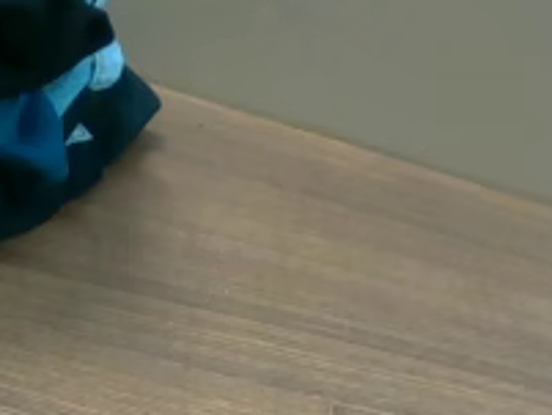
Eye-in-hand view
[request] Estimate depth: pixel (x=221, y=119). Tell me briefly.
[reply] It's roughly 23.8 inches from the lens.
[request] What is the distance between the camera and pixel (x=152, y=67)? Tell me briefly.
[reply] The depth is 24.1 inches.
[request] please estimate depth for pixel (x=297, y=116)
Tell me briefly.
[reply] The camera is 24.8 inches from pixel (x=297, y=116).
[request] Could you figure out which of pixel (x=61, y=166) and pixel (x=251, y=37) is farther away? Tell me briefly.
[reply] I think pixel (x=251, y=37).
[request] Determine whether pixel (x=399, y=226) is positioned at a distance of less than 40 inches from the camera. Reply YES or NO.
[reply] YES
